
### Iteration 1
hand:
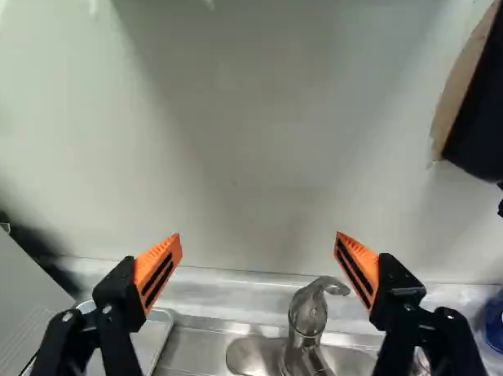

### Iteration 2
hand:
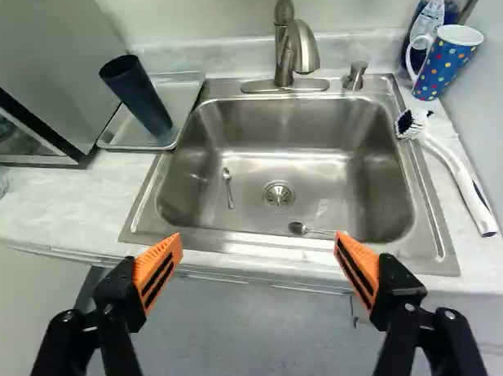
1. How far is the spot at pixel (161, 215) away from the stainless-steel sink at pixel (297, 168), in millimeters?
460
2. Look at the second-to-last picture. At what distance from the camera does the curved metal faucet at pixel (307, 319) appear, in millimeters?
228
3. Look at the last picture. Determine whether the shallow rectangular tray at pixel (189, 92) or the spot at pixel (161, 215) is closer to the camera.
spot at pixel (161, 215)
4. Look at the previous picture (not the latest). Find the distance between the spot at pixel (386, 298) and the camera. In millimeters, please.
107
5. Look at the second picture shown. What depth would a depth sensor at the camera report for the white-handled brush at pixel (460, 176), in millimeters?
362
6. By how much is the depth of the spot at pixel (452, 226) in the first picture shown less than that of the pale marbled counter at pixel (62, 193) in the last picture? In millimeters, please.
221
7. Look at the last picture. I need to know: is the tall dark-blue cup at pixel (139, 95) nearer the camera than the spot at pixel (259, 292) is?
yes
